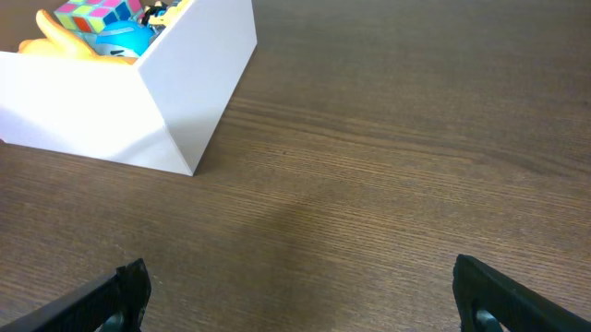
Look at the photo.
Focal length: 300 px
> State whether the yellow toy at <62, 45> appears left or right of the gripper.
left
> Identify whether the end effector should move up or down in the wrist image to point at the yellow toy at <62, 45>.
up
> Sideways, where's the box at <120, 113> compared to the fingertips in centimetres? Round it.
11 cm left
